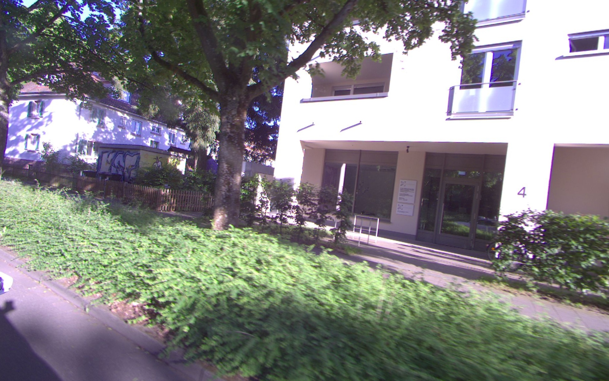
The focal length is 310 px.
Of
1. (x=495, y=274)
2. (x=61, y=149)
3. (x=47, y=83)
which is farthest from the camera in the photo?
(x=61, y=149)

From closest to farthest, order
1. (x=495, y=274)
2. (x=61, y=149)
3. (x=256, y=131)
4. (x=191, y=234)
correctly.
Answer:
(x=191, y=234) < (x=495, y=274) < (x=256, y=131) < (x=61, y=149)

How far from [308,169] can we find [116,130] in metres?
22.1

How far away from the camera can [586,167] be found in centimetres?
1036

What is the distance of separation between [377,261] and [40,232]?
21.6 feet

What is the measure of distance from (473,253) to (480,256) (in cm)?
41

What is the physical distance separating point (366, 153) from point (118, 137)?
82.2 feet

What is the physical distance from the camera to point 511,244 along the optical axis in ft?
20.2

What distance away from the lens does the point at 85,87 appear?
40.4 ft

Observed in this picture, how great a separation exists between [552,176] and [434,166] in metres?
3.89

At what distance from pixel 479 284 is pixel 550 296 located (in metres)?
1.18

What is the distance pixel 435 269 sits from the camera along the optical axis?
7389mm

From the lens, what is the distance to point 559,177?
1071cm

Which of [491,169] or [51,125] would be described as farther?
[51,125]

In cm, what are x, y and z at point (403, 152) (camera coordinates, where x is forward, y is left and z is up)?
(1353, -421, 193)

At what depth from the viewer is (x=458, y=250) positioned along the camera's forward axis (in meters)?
11.7

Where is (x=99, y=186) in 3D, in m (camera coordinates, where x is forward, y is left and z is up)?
(13.94, 9.18, 0.56)

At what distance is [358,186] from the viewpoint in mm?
17959

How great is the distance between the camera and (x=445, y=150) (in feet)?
40.3

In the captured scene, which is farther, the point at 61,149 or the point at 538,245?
the point at 61,149

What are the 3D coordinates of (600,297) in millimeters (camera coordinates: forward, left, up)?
(6233, -5868, -1888)

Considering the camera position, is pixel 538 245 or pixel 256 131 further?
pixel 256 131

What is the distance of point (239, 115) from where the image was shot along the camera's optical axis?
4.76m
